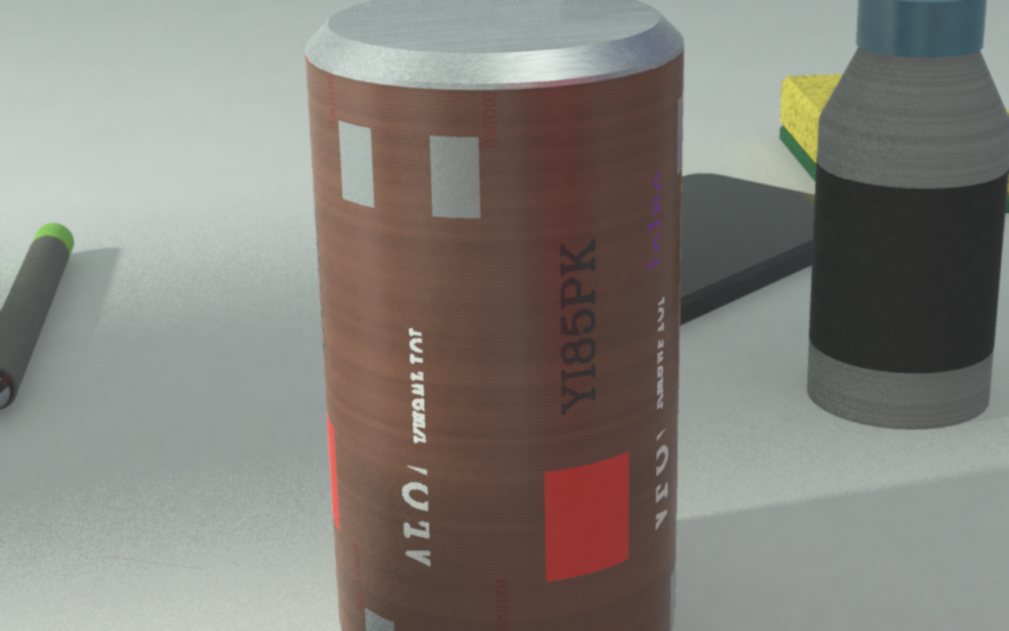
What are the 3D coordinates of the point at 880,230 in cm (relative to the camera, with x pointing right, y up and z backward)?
(9.0, 2.0, -42.3)

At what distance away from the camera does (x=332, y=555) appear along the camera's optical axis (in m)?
0.383

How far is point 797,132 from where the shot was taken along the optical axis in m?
0.662

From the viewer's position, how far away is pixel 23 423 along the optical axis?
45.2cm

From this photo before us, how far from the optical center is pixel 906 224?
420 millimetres

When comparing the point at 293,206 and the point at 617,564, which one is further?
the point at 293,206

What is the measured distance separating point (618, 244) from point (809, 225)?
0.280 m

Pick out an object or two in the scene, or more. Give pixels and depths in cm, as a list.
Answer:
- can (500,311): 29.4 cm

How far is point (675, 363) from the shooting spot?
323mm

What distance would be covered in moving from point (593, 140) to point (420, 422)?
0.188 feet

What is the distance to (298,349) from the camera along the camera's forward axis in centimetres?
49.7

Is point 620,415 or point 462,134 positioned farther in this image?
point 620,415

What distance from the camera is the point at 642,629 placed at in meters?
0.328

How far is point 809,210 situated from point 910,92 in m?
0.168

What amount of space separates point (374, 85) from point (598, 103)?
36 millimetres

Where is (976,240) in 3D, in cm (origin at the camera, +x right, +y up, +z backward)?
(11.3, 1.8, -42.4)

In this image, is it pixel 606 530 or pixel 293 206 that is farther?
pixel 293 206

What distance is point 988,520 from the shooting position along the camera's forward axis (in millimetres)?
392
